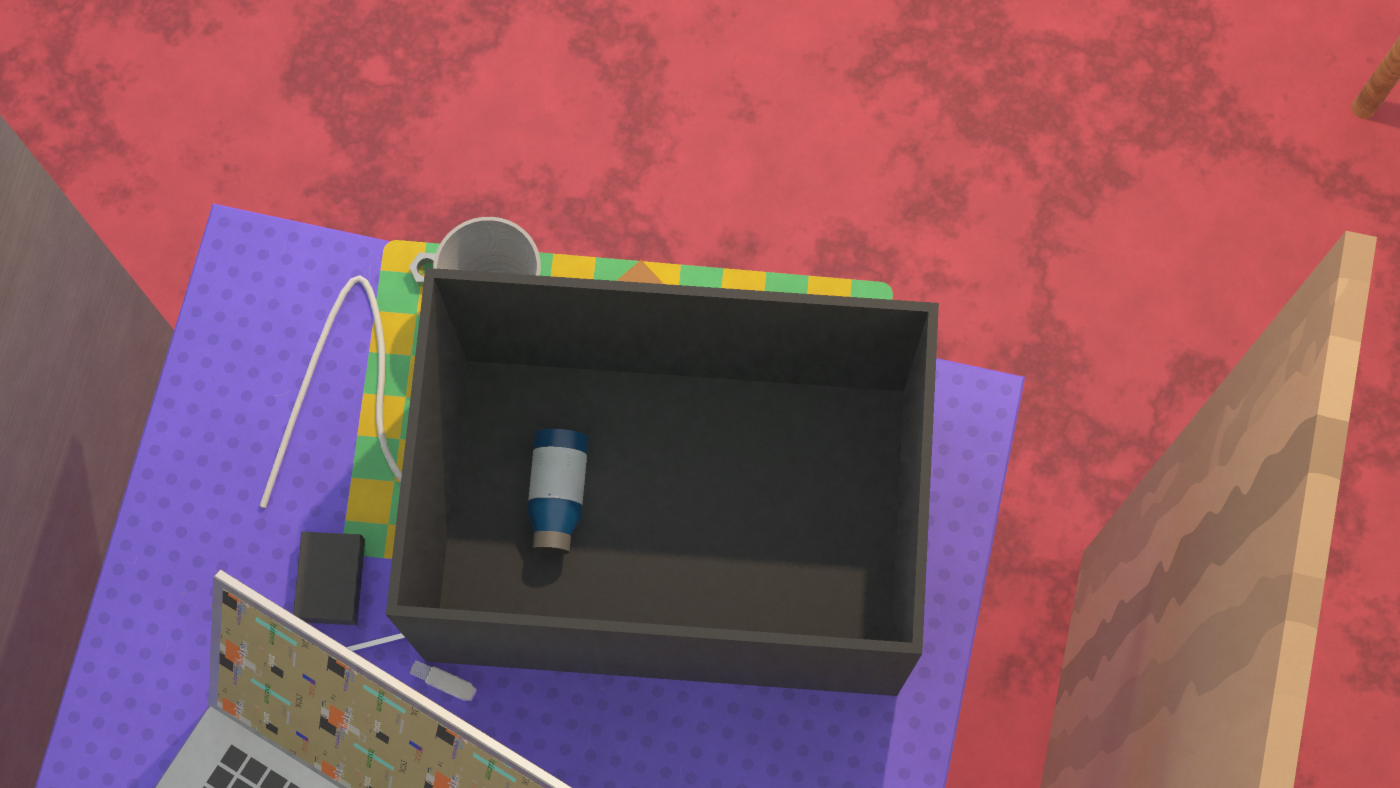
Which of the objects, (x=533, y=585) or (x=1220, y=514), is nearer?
(x=1220, y=514)

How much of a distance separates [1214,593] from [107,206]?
146.1 centimetres

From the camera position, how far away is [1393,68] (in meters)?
2.407

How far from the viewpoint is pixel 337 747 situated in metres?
1.663

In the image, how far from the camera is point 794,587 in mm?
1763

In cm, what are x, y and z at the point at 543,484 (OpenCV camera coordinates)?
(-12.5, 7.3, 174.4)

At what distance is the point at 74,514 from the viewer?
7.145ft

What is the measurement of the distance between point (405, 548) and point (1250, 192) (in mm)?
1322

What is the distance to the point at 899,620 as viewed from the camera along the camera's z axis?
5.490 feet

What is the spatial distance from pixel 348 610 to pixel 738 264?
0.883 metres

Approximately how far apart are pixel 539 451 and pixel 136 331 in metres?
0.675

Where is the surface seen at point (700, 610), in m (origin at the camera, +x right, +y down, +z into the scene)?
(0.000, 0.175, 1.758)

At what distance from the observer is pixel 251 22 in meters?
2.582

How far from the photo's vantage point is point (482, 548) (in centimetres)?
177.3

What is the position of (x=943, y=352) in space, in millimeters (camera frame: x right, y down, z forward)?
(276, -47, 2466)

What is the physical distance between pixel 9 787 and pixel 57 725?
472 mm

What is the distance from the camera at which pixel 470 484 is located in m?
1.788

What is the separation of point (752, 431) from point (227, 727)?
0.485 metres

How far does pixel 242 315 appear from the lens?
1.832m

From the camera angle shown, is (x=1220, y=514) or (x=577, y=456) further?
(x=577, y=456)
